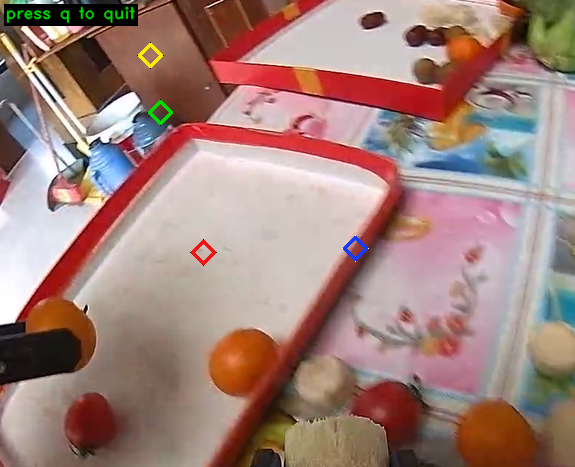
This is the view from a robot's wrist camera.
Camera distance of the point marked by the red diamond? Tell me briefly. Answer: 12.1 in or so.
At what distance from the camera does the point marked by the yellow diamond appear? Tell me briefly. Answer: Depth: 58.6 in.
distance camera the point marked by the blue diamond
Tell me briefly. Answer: The depth is 9.4 in.
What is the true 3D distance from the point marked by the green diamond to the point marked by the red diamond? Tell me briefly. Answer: Looks like 61.9 in.
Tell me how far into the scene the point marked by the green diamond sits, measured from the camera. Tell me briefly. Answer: That's 67.8 in.
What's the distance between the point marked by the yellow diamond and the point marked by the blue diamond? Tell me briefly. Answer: It's about 59.5 in.
